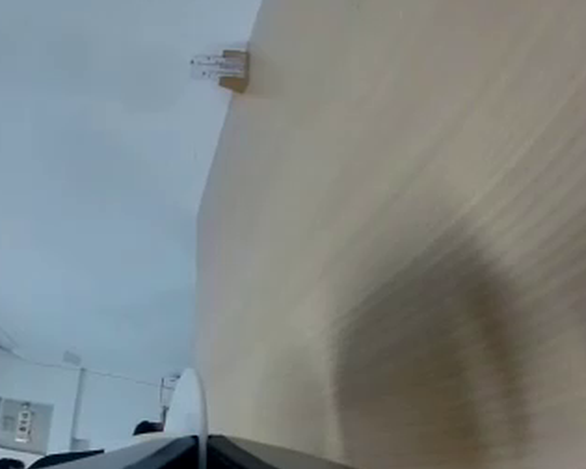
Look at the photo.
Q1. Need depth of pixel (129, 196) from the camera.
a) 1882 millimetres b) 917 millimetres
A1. b

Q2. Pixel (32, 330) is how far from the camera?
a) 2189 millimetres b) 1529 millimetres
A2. b

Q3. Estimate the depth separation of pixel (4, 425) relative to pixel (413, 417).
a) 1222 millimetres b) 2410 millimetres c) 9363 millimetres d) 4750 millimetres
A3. a

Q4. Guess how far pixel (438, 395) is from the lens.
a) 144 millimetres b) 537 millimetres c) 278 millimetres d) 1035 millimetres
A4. a

